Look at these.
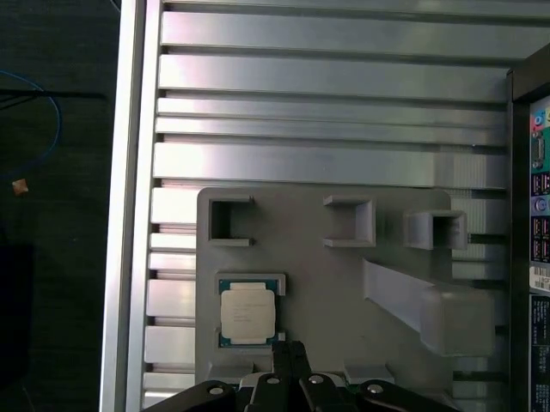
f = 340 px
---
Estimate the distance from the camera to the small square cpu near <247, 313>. 27.0 cm.
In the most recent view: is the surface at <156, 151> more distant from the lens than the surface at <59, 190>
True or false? False.
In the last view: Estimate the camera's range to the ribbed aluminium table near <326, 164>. 29.7 cm.
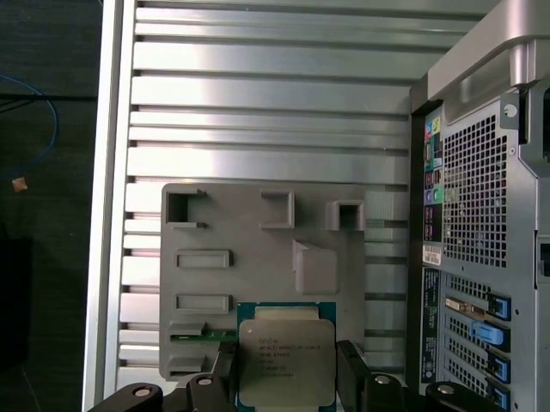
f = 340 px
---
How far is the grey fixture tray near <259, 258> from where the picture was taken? 36.2 cm.
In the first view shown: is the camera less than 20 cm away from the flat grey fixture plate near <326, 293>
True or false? False.
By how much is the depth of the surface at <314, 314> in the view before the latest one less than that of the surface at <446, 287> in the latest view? 5.6 cm.
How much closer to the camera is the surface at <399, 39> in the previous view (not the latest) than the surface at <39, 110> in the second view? 90.9 cm.
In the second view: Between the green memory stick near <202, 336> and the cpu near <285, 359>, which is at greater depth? The green memory stick.
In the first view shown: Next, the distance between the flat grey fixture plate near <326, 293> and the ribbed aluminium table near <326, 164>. 11.0 cm.
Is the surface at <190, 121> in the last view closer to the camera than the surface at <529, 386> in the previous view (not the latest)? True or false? False.
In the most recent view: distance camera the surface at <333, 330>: 14.5 cm.
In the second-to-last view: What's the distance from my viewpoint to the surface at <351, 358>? 28.4 cm.
